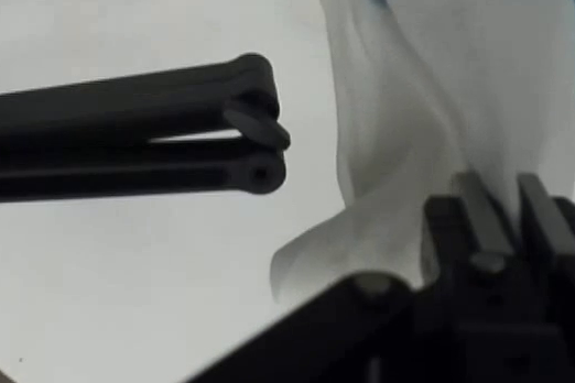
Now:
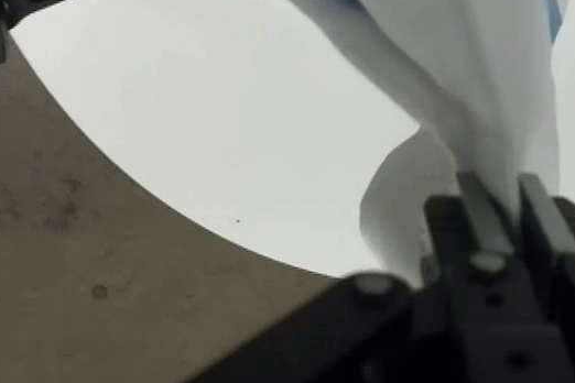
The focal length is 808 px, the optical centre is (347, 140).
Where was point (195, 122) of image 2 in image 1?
[8, 259]
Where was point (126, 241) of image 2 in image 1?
out of view
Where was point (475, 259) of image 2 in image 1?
on the gripper
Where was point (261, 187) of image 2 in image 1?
[56, 335]
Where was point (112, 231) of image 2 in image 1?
out of view
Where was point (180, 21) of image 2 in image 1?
hidden
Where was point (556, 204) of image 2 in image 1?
on the gripper
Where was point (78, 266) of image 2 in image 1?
out of view
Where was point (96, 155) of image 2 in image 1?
out of view
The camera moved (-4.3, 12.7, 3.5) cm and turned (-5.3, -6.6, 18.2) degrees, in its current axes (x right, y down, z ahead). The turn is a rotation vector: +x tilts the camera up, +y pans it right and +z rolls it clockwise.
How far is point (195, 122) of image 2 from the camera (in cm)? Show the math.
Same point in image 1: (8, 259)
Lens distortion: small
Without the rotation = (8, 259) rotated by (5.3, 6.6, -18.2) degrees = (155, 262)
Parallax in y = 262 - 122 = 140 px
Pixels from centre = 262 - 140 = 122 px
Depth = (focal length × move down - pixels from centre × move ahead) / parallax = (808 × 12.7 - 122 × 3.5) / 140 = (10261.6 - 427) / 140 = 9834.6 / 140 = 70.2 cm
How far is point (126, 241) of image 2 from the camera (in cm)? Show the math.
Same point in image 1: out of view, so can't triangulate
Depth by eye ≈ 160.7 cm
